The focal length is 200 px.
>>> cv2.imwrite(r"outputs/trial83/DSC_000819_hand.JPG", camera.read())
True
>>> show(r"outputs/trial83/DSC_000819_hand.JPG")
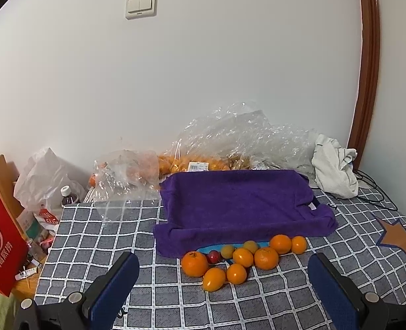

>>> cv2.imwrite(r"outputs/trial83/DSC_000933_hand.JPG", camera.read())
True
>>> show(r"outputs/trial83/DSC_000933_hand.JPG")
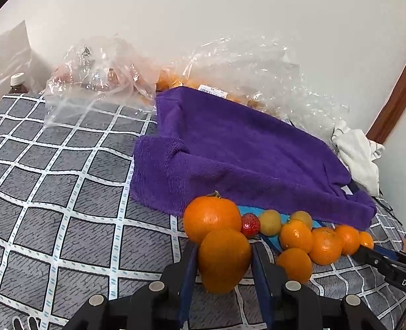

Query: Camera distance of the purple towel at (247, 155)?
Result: 27.5 centimetres
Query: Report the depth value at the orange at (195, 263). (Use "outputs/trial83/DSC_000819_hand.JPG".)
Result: 28.1 centimetres
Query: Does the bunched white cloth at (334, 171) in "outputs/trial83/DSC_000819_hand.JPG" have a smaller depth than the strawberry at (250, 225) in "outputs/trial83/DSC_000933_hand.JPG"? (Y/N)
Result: N
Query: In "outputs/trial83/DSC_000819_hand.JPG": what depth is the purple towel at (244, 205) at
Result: 44.7 centimetres
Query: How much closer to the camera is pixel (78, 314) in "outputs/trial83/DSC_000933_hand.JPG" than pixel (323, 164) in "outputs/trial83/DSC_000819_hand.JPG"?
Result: 46.2 centimetres
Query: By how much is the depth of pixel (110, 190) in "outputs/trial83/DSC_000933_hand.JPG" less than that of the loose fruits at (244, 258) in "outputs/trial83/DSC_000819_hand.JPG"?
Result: 14.1 centimetres
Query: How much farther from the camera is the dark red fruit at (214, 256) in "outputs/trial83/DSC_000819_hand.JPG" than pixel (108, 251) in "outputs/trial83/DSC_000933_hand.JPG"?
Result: 19.6 centimetres
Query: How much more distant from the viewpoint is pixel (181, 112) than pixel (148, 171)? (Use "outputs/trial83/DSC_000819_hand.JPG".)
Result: 9.0 centimetres
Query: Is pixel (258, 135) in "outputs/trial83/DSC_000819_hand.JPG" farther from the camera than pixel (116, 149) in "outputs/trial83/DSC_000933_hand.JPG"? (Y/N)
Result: Y
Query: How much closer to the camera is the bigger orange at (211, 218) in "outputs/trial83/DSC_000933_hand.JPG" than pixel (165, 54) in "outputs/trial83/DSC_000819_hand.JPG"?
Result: 39.4 centimetres
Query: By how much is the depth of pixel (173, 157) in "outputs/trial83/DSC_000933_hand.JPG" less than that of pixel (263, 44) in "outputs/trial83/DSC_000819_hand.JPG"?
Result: 37.1 centimetres
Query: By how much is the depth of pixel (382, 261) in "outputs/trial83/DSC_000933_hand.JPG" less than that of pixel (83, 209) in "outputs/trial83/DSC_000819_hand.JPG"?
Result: 28.8 centimetres
